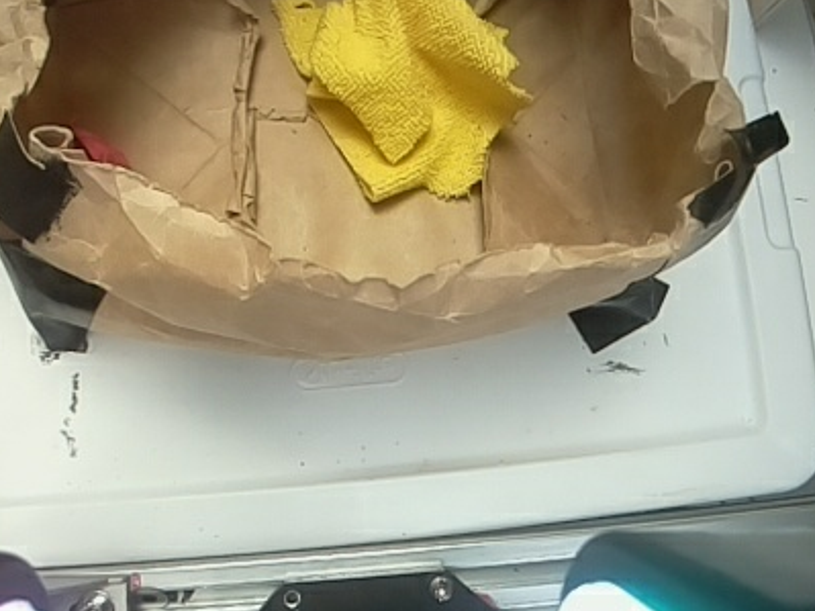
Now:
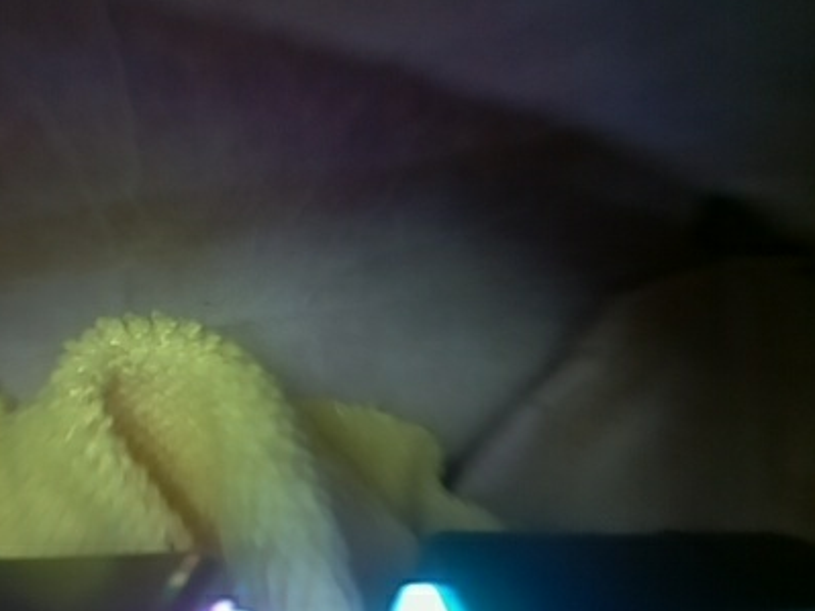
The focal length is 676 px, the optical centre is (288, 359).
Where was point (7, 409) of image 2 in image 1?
[316, 3]
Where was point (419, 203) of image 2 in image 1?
out of view
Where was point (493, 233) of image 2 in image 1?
out of view
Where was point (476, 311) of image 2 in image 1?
out of view
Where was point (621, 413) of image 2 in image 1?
[527, 16]
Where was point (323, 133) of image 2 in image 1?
out of view
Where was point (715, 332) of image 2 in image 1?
out of view
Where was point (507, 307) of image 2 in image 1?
out of view
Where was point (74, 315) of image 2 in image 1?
out of view
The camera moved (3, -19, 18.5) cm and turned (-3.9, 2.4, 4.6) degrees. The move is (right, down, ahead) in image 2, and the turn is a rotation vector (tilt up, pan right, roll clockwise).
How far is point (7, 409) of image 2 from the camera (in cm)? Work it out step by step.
In image 1: (316, 3)
Lens distortion: small
Corrected for the turn = (316, 3) rotated by (3.9, -2.4, -4.6) degrees = (257, -58)
Disparity in y = -58 - 409 = -467 px
Pixels from centre = -58 - 359 = -417 px
Depth = (focal length · move down - pixels from centre · move ahead) / disparity = (676 · (-19) - (-417) · 18.5) / (-467) = (-12844 - (-7714.5)) / (-467) = -5129.5 / (-467) = 11.0 cm
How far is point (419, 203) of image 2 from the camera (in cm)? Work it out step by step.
In image 1: out of view, so can't triangulate
Estimated depth ≈ 10.0 cm
